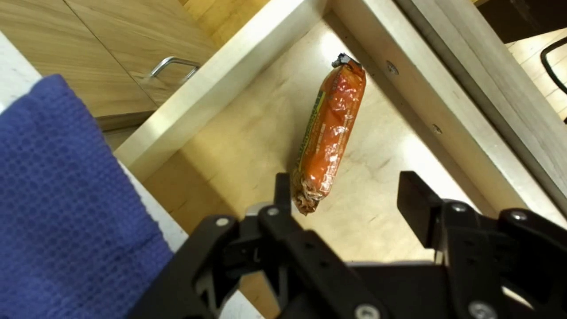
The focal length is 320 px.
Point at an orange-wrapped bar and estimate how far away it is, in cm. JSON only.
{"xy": [330, 133], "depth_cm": 23.0}
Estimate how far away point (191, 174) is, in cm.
30.2
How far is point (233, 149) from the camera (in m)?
0.29
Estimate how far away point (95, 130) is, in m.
0.14
